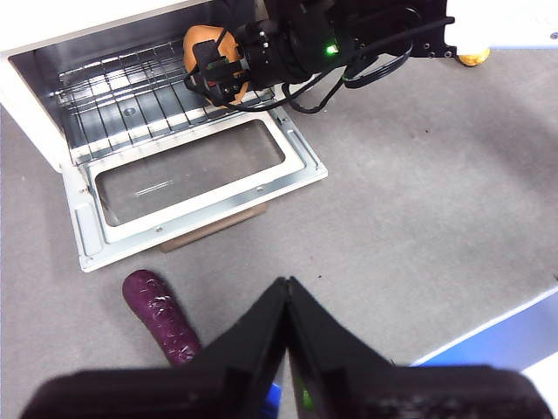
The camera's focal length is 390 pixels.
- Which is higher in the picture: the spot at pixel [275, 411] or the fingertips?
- the fingertips
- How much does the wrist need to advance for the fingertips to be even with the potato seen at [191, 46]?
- 37.6 centimeters
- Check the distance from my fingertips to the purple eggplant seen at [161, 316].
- 31.4 centimeters
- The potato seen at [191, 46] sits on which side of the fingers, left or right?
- left
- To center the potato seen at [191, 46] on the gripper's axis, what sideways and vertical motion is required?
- left: 10.7 centimeters, up: 8.6 centimeters
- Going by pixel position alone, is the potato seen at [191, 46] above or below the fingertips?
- above
